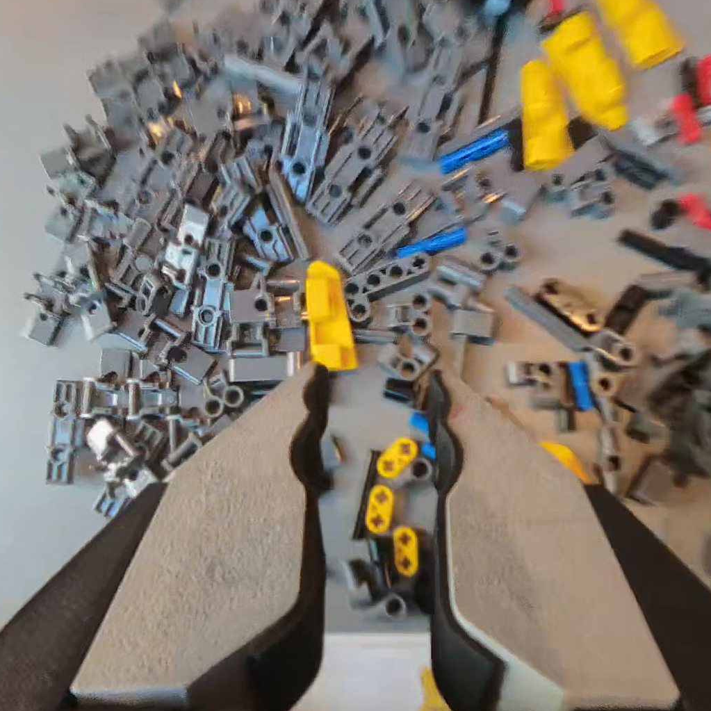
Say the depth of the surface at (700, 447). 15.3 centimeters
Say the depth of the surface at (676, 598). 6.9 centimeters
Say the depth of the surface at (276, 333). 20.1 centimeters
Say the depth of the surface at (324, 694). 17.6 centimeters
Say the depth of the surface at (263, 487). 9.1 centimeters
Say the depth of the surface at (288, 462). 9.7 centimeters
